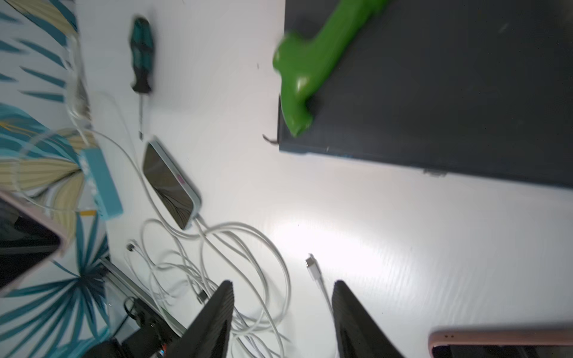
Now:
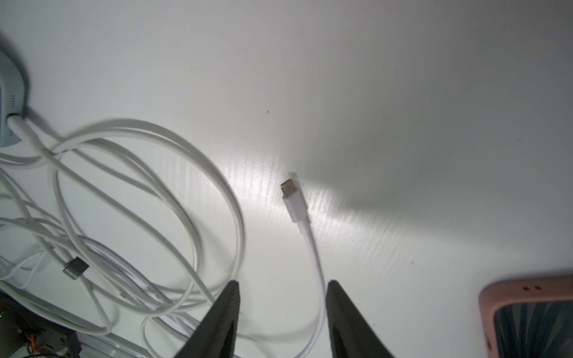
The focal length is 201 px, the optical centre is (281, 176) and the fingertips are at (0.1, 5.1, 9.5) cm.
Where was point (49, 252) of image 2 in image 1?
[190, 285]
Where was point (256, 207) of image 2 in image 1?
[295, 272]
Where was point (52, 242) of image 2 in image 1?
[193, 279]
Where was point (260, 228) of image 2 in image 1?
[298, 283]
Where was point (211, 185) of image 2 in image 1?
[274, 257]
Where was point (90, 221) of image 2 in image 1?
[212, 271]
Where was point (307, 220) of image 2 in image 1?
[321, 280]
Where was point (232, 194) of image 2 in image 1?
[284, 263]
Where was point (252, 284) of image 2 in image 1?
[296, 320]
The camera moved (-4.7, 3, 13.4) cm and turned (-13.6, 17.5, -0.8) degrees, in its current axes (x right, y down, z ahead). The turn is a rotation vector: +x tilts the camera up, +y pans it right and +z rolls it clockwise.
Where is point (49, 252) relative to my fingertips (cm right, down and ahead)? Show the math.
Same point in image 1: (190, 285)
Lens distortion: small
Without the rotation = (190, 285) rotated by (13.6, -17.5, 0.8) degrees = (115, 243)
Parallax in x = 115 − 49 = 66 px
Pixels from centre = 115 − 281 = -166 px
Depth = (focal length × move right − pixels from centre × move ahead) ÷ parallax = (201 × (-4.7) − (-166) × 13.4) ÷ 66 = (-944.7 − (-2224.4)) ÷ 66 = 1279.7 ÷ 66 = 19.4 cm
Right of the camera ≈ -22.4 cm
Down from the camera ≈ 6.9 cm
Offset = (right, down, depth) − fingertips = (-22.4, 6.9, 19.4) − (0.1, 5.1, 9.5) = (-22.5, 1.8, 9.9) cm
Is that point where the fingertips would close? no
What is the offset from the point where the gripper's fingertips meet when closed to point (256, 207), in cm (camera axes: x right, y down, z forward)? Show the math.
Same point in image 1: (295, 272)
Lens distortion: small
Without the rotation = (295, 272) rotated by (13.6, -17.5, 0.8) degrees = (233, 220)
Parallax in x = 233 − 256 = -23 px
Pixels from centre = 233 − 281 = -48 px
Depth = (focal length × move right − pixels from centre × move ahead) ÷ parallax = (201 × (-4.7) − (-48) × 13.4) ÷ (-23) = (-944.7 − (-643.2)) ÷ (-23) = -301.5 ÷ (-23) = 13.1 cm
Right of the camera = (x − centre x) × depth ÷ focal length = (256 − 281) × 13.1 ÷ 201 = -1.6 cm
Down from the camera = (y − centre y) × depth ÷ focal length = (207 − 176) × 13.1 ÷ 201 = 2.0 cm
Offset = (right, down, depth) − fingertips = (-1.6, 2.0, 13.1) − (0.1, 5.1, 9.5) = (-1.7, -3.1, 3.6) cm
Is that point where the fingertips would close? no
